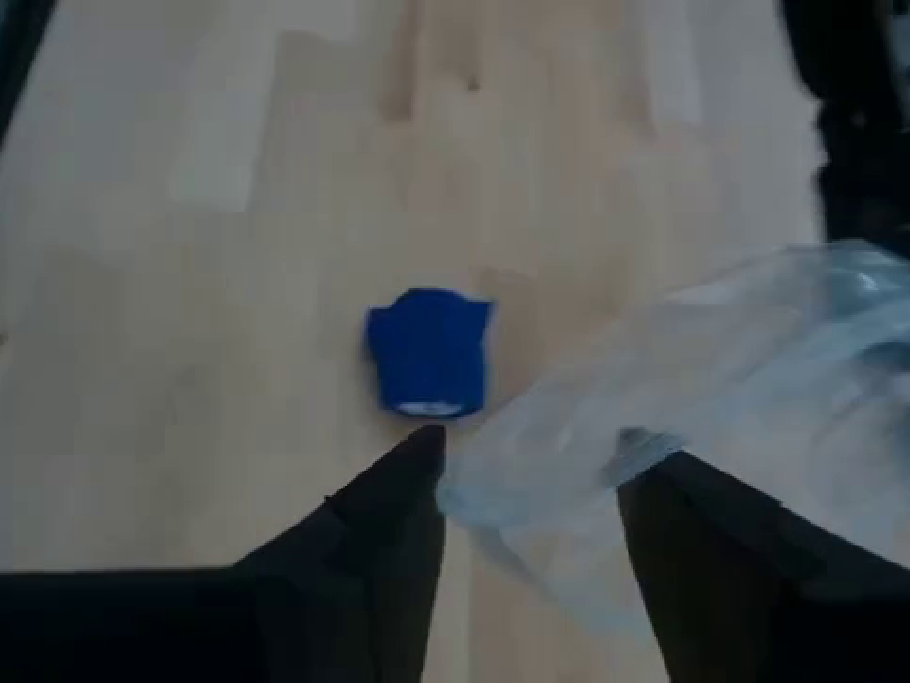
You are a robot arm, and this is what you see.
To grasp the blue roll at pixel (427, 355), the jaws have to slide left.
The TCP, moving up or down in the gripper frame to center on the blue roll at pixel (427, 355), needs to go 2.1 inches down.
